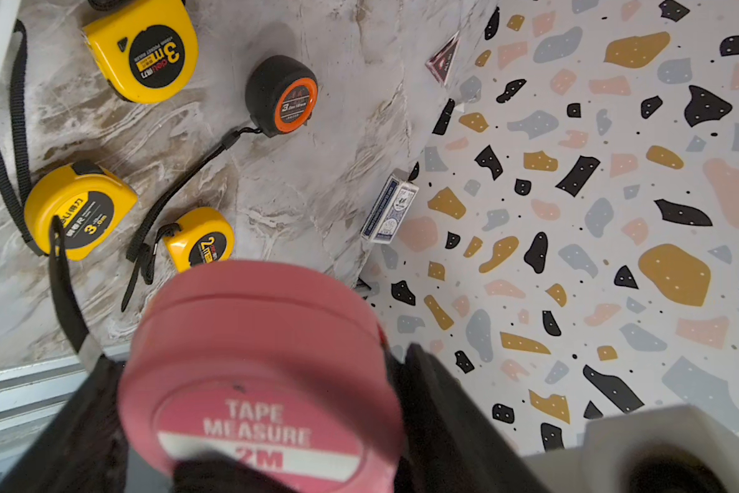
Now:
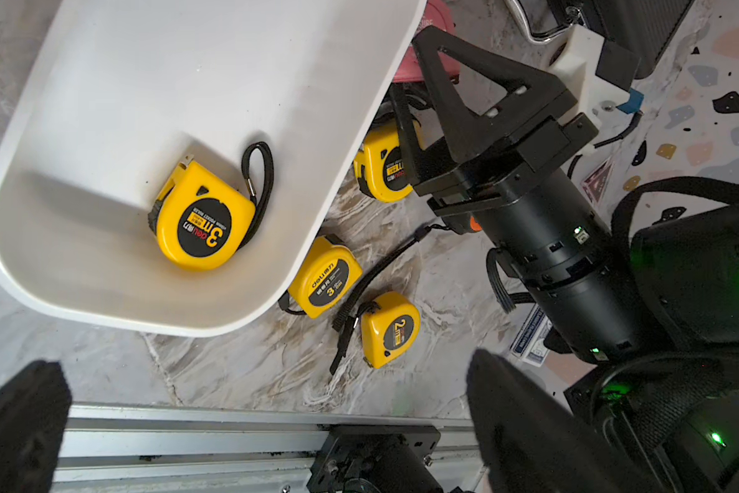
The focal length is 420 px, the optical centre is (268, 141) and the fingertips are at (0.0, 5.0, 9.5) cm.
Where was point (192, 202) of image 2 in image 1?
out of view
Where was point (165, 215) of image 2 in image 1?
out of view
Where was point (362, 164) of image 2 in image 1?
[99, 61]
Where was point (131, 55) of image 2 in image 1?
out of view
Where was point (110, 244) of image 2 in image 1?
out of view
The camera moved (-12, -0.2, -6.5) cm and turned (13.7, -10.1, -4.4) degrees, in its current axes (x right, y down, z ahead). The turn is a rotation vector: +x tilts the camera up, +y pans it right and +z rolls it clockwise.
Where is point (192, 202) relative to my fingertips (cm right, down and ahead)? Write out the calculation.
In image 1: out of view, so can't triangulate
Depth ≈ 24.4 cm
Right of the camera = (x - centre x) * depth / focal length = (192 - 268) * 24.4 / 420 = -4.4 cm
Down from the camera = (y - centre y) * depth / focal length = (202 - 141) * 24.4 / 420 = 3.5 cm
Offset = (right, down, depth) - fingertips = (-4.4, 3.5, 24.4) - (0.0, 5.0, 9.5) = (-4.4, -1.5, 14.9) cm
Is that point where the fingertips would close? no
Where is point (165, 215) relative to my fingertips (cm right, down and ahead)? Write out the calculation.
In image 1: out of view, so can't triangulate
Depth ≈ 23.8 cm
Right of the camera ≈ -5.8 cm
Down from the camera ≈ 4.0 cm
Offset = (right, down, depth) - fingertips = (-5.8, 4.0, 23.8) - (0.0, 5.0, 9.5) = (-5.8, -1.0, 14.3) cm
Is that point where the fingertips would close? no
